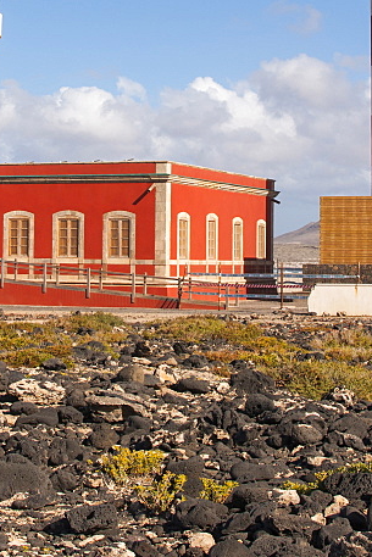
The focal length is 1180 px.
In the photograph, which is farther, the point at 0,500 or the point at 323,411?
the point at 323,411

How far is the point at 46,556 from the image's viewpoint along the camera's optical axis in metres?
8.27

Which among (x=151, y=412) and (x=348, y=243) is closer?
(x=151, y=412)

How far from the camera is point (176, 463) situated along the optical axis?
33.6ft

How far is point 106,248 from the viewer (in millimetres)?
30631

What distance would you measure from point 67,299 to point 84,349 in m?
12.0

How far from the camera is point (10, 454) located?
10630 mm

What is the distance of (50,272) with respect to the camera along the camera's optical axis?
3086 cm

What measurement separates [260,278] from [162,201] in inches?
194

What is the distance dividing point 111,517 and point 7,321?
44.9ft

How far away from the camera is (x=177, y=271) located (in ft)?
100

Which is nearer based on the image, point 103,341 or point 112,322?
point 103,341

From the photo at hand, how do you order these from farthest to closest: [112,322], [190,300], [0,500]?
[190,300] → [112,322] → [0,500]

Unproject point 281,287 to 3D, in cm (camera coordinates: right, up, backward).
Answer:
(220, -18, -2766)

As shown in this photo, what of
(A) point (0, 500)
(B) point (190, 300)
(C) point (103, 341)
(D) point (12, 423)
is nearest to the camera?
(A) point (0, 500)

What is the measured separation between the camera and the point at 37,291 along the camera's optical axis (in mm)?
29726

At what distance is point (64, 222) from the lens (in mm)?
31075

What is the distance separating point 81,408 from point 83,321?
9.41 metres

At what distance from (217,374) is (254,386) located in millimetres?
1564

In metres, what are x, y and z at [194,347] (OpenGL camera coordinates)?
(0.13, -1.06, -18.38)

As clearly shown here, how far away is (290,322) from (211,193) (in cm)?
986

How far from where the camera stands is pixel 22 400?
43.6 ft

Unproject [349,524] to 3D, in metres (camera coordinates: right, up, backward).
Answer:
(1.11, -1.67, -8.35)
